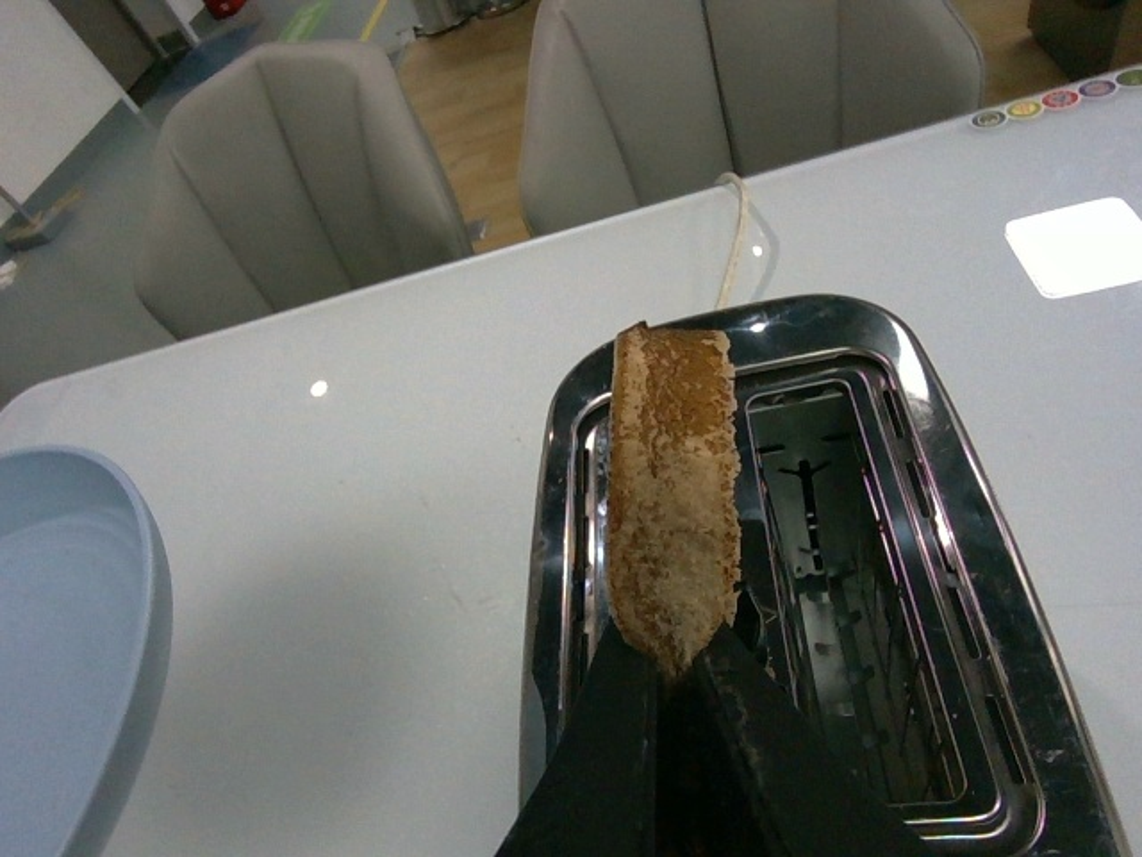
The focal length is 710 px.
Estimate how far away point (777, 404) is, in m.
0.272
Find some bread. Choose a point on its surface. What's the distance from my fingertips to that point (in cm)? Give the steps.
Where the fingertips would meet: pixel (630, 596), depth ≈ 10.0 cm
Bread: pixel (671, 513), depth ≈ 8.8 cm
Forward = object depth - fingertip depth = 8.8 - 10.0 = -1.2 cm
Right of the fingertips ≈ 0.4 cm
Down from the fingertips ≈ -1.3 cm
Distance = √(forward² + right² + down²) = √((-1.2)² + 0.4² + (-1.3)²) = 1.8 cm
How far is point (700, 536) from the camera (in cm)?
8.7
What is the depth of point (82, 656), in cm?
21.7
